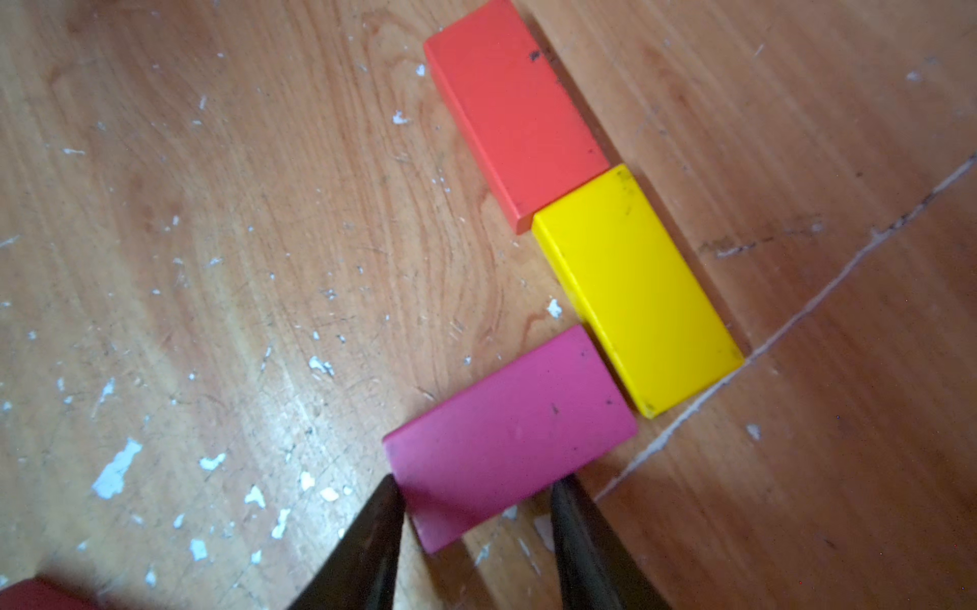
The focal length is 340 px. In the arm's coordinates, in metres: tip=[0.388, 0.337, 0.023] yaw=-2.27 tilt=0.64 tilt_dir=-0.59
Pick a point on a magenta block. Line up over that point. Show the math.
Magenta block: at (511, 433)
Where the gripper would land: (481, 494)
Gap right in the picture ≈ 0.009 m
Gap up in the picture ≈ 0.018 m
Picture right, in the arm's axes = (cos(yaw), sin(yaw)) = (cos(-2.27), sin(-2.27)) = (-0.644, -0.765)
Picture up, in the arm's axes = (-sin(yaw), cos(yaw)) = (0.765, -0.644)
Move = gap right × picture right + gap up × picture up = 0.009 × (-0.644, -0.765) + 0.018 × (0.765, -0.644) = (0.008, -0.018) m
Goal = tip + move = (0.388, 0.337) + (0.008, -0.018) = (0.396, 0.319) m
Distance to move = √(0.008² + (-0.018)²) = 0.01970 m
Lined up already (within 0.02 m)? 0.01970 < 0.02, so yes
